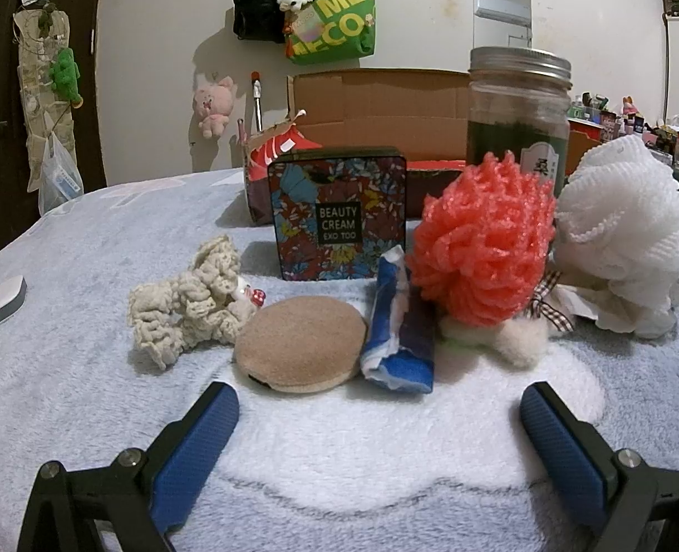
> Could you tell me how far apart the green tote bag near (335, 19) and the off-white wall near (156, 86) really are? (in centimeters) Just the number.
79.6
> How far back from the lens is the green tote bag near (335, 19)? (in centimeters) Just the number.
88.9
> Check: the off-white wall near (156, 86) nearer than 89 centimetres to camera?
No.
